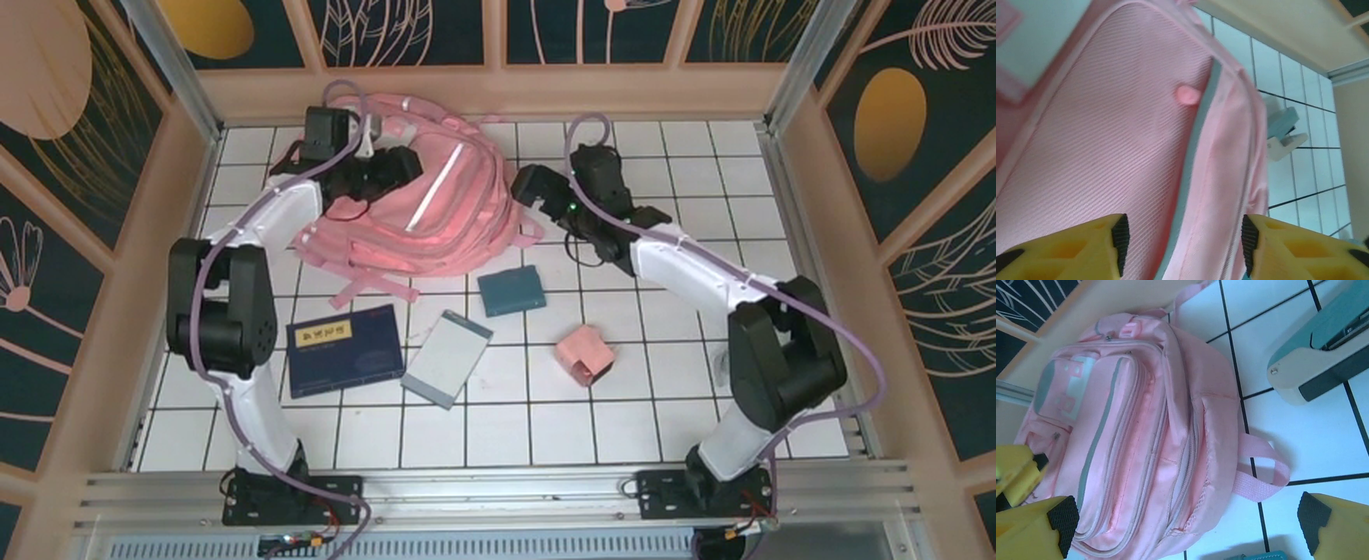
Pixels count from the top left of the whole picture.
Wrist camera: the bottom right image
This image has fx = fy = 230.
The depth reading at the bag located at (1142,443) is 24 cm.
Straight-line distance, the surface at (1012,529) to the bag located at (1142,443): 18 cm.
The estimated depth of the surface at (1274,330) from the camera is 26 cm.
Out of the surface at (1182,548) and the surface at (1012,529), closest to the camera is the surface at (1012,529).
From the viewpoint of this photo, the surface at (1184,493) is 21 cm away.
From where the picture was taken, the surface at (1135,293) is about 39 cm away.
